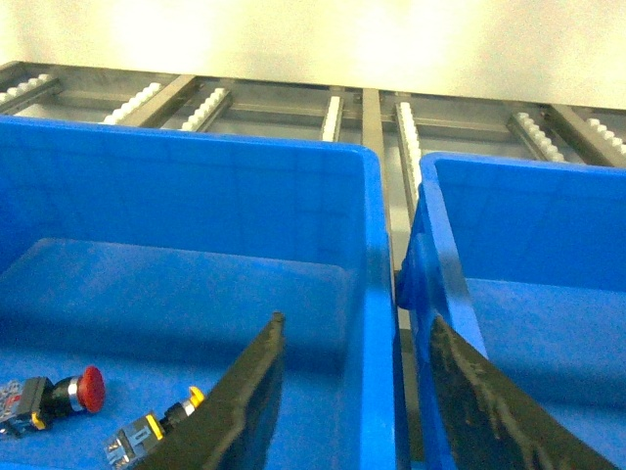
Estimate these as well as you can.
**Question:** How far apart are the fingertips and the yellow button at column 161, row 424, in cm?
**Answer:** 26.5 cm.

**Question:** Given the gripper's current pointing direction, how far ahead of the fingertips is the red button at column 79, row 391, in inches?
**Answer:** 5.5 in.

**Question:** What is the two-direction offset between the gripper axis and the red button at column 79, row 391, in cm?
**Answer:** Left: 20.6 cm and down: 19.2 cm.

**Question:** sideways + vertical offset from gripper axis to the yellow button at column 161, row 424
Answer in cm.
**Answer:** Left: 13.1 cm and down: 19.9 cm.

